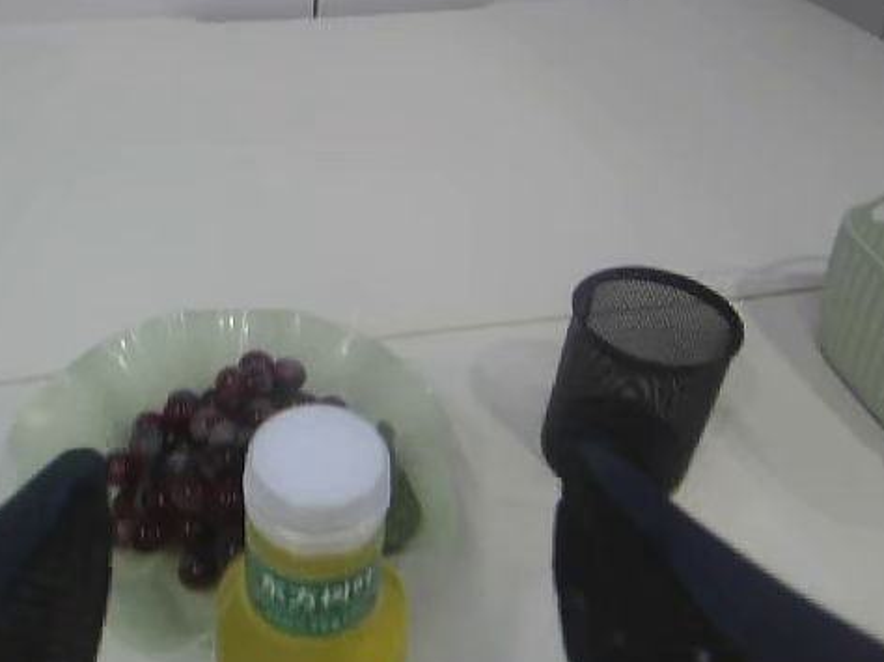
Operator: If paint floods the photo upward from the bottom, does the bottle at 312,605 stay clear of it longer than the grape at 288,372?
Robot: No.
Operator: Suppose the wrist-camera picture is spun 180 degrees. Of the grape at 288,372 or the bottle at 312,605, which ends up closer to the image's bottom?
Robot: The grape.
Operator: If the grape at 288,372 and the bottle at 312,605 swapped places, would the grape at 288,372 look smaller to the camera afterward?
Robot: No.
